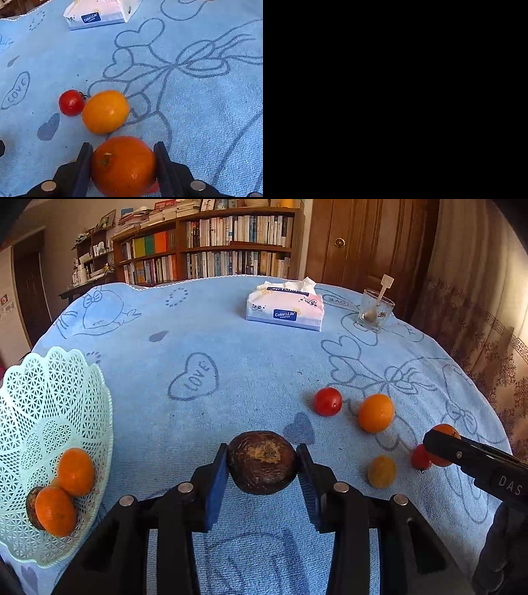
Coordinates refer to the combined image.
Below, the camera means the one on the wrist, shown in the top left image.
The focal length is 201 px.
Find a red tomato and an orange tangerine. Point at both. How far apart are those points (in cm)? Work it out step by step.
Red tomato: pixel (71, 102), depth: about 20.8 cm
Orange tangerine: pixel (123, 168), depth: about 9.6 cm
Difference across the image: about 6.2 cm
Depth difference = 20.8 - 9.6 = 11.2 cm
Total distance = sqrt(difference across the image^2 + depth difference^2) = sqrt(6.2^2 + 11.2^2) = 12.8 cm
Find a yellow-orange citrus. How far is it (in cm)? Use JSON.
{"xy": [106, 111], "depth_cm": 17.0}
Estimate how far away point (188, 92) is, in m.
0.184
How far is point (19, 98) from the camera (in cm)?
28.4
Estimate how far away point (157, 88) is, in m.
0.202
